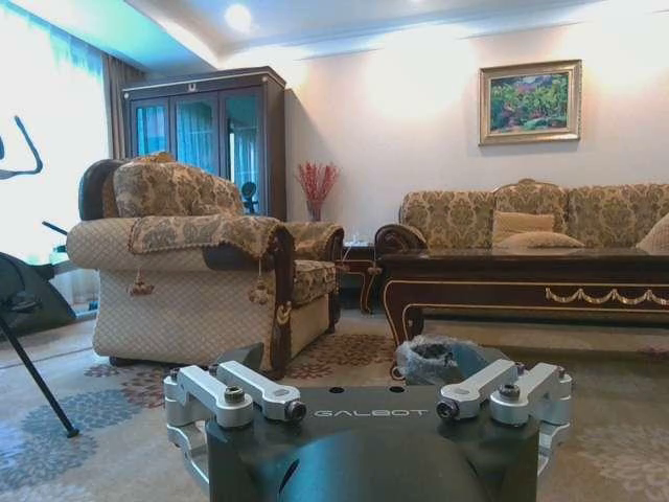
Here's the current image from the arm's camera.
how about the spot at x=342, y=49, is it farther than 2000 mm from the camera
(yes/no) yes
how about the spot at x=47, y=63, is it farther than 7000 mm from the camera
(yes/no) no
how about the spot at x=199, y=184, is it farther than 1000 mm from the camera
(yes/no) yes
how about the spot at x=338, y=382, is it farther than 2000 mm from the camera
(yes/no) no
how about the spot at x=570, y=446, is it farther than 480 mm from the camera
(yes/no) yes
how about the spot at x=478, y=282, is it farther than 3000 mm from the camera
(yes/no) no
